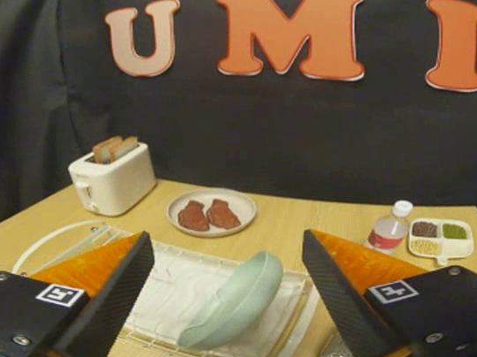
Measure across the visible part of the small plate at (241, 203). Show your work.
Real span ≈ 19.9 cm
Edges: (166, 212), (256, 212)
Span in pixels = 256 - 166 = 90 px
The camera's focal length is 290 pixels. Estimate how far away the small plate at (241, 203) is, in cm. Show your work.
Distance = focal length * real span / span in pixels = 290 * 19.9 / 90 = 64.1 cm
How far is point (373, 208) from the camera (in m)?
0.595
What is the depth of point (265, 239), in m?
0.540
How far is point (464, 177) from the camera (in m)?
0.490
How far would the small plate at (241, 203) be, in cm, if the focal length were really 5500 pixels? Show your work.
Distance = focal length * real span / span in pixels = 5500 * 19.9 / 90 = 1216.1 cm
